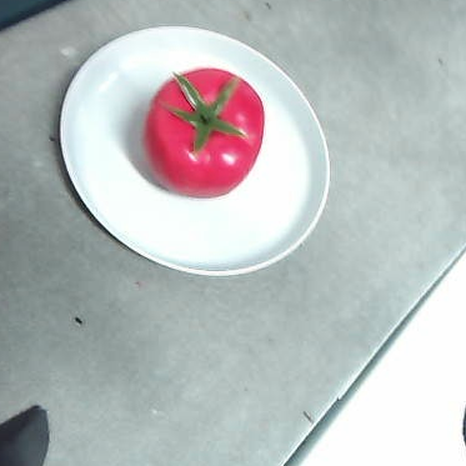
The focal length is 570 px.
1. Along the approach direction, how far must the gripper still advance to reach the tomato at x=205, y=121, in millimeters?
247 millimeters.
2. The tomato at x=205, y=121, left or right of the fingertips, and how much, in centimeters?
Left by 3.3 centimeters.
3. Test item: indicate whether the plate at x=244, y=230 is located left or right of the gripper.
Left.
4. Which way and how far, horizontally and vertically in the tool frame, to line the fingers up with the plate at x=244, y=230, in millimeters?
Left by 11 millimeters, down by 34 millimeters.
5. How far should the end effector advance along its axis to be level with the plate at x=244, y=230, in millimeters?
280 millimeters.
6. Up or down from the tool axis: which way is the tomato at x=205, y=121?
Up.
